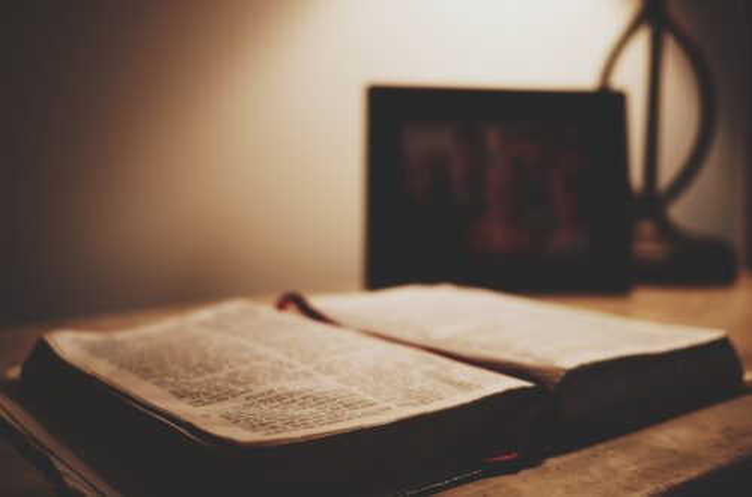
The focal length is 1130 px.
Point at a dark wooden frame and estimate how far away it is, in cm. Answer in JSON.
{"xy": [501, 110], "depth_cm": 84.3}
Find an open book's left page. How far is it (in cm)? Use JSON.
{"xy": [272, 372], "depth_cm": 50.8}
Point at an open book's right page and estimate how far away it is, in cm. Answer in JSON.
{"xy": [557, 348], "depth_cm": 54.4}
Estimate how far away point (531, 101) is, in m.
0.85
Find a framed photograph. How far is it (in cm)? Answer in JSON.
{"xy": [497, 189], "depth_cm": 84.8}
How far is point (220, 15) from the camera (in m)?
0.79
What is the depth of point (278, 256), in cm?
84.1
